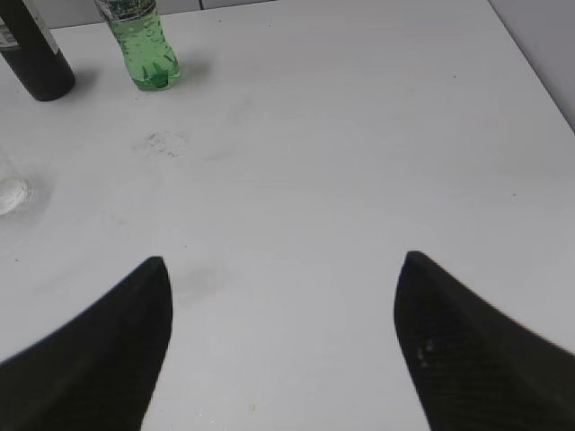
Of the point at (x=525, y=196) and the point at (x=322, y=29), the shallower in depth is the point at (x=525, y=196).
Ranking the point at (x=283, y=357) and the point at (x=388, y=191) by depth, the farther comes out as the point at (x=388, y=191).
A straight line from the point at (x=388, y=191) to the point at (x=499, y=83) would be 20.0cm long.
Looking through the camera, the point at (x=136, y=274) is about 10.4cm away.
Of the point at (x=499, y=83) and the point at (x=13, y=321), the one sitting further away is the point at (x=499, y=83).
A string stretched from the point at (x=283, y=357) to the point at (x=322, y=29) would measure 43.4cm.
